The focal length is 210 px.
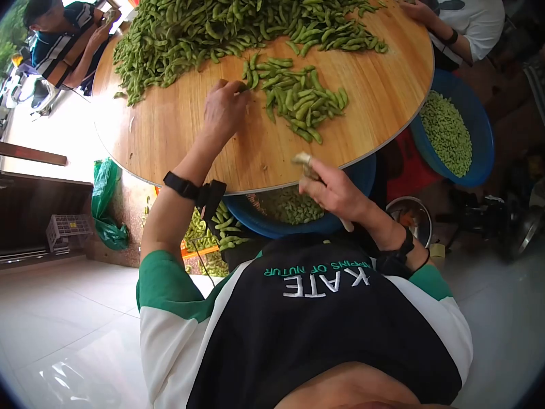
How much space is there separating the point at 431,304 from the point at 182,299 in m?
0.314

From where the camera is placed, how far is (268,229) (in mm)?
514

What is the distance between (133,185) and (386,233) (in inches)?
64.20

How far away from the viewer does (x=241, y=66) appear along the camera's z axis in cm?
38.9

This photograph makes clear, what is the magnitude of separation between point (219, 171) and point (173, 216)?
135 mm

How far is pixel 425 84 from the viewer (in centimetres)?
34.5

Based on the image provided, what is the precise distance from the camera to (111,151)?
17.03 inches

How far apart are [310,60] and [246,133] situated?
0.224m

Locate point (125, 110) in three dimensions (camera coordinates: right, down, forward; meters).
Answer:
(-0.407, -0.255, 0.429)

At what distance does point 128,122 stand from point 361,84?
1.890 ft

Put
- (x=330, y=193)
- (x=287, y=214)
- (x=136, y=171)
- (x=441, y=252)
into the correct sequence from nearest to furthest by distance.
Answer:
(x=330, y=193), (x=136, y=171), (x=287, y=214), (x=441, y=252)

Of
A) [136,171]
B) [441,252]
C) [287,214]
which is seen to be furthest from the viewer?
[441,252]

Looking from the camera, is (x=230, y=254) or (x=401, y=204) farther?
(x=401, y=204)

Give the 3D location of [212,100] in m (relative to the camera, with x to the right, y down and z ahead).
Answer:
(-0.100, -0.173, 0.308)

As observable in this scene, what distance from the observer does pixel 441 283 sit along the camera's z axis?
254 millimetres

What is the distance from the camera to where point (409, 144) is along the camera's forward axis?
639mm

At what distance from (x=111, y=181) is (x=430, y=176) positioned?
2.048 m

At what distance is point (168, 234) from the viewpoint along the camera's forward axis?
29.3 cm

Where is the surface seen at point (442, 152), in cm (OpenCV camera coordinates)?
(61.0, -17.9, 54.9)

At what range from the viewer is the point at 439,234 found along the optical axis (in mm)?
1051

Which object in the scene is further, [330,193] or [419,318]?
[330,193]

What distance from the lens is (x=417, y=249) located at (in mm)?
309

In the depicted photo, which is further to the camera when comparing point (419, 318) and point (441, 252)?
point (441, 252)
